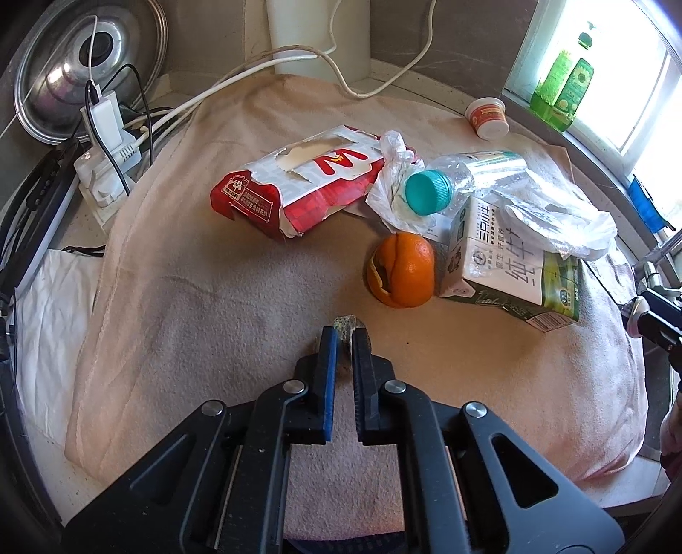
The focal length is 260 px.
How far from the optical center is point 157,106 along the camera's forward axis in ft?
1.046

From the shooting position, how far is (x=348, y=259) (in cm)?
18.5

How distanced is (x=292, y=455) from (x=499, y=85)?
61.0cm

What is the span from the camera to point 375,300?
0.562 feet

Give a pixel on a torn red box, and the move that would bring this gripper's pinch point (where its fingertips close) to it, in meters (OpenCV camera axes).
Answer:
(299, 188), offset (-0.027, -0.086, 0.028)

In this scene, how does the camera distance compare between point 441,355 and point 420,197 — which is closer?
point 441,355

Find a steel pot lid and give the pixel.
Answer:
(82, 64)

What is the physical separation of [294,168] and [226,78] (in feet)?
0.879

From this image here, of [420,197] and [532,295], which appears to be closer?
[532,295]

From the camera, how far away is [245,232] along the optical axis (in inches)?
7.24

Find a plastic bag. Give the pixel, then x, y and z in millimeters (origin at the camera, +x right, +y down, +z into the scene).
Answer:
(554, 222), at (144, -32, 133)

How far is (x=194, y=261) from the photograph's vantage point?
0.166 metres

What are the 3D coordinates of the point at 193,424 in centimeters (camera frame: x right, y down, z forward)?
(-4.2, 4.4, 5.6)

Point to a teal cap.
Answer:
(429, 192)

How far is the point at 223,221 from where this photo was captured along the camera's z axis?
0.186 metres

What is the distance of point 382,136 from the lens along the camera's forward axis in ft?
0.574

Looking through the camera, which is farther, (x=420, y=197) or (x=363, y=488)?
(x=420, y=197)

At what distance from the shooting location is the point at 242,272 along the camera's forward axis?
0.545 ft

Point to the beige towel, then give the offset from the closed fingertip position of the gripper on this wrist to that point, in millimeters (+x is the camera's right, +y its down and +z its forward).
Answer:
[213,324], offset (-78, -1, 14)

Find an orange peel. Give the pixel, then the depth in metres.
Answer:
(403,273), 0.145 metres

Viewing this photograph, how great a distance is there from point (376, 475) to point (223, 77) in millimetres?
467

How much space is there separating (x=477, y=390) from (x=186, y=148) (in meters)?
0.345

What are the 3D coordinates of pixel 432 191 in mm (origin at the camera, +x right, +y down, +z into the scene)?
(62, -54, 168)
